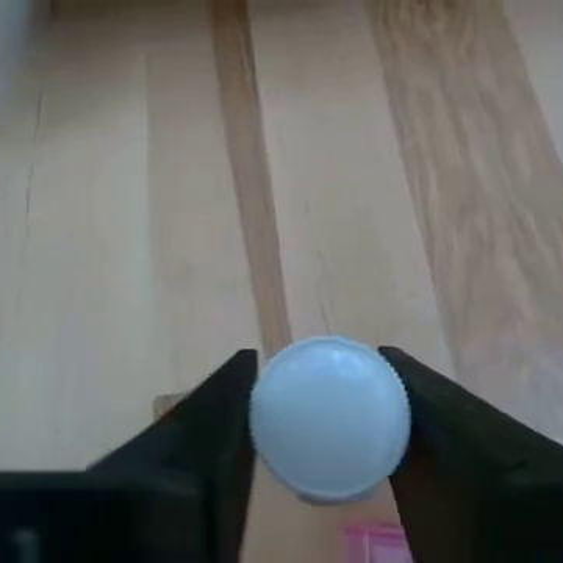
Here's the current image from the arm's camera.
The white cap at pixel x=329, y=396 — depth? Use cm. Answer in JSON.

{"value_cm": 7.9}

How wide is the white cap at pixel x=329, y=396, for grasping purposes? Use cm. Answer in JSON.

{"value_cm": 2.6}

